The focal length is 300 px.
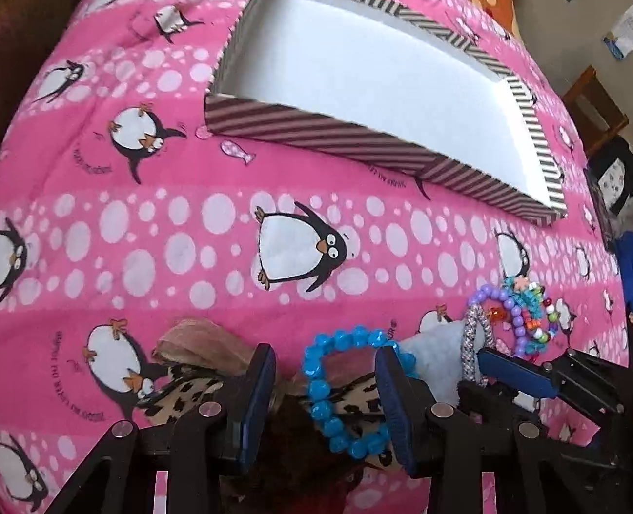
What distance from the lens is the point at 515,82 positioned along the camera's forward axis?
0.926ft

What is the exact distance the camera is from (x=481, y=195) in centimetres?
21.5

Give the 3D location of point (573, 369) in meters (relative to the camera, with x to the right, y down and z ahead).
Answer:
(0.159, 0.065, 0.125)

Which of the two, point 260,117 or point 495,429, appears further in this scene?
point 260,117

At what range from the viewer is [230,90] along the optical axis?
0.581ft

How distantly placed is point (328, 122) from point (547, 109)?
458 mm

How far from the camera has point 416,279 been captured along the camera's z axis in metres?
0.184

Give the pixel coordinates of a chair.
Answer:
[590,105]

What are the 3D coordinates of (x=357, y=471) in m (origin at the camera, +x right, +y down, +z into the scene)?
(0.023, 0.121, 0.138)

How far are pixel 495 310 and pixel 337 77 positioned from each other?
0.219 metres

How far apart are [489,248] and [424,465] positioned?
0.663 ft

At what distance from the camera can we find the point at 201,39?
0.621ft

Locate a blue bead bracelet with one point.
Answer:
(342, 393)

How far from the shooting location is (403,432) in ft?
0.226

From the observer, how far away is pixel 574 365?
0.422 feet

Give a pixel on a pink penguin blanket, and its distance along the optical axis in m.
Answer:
[181,238], 0.148 m

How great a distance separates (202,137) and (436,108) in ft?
0.675

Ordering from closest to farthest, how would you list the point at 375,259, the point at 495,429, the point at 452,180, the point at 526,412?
the point at 495,429, the point at 526,412, the point at 375,259, the point at 452,180

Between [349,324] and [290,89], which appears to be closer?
[349,324]

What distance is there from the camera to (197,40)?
188 millimetres
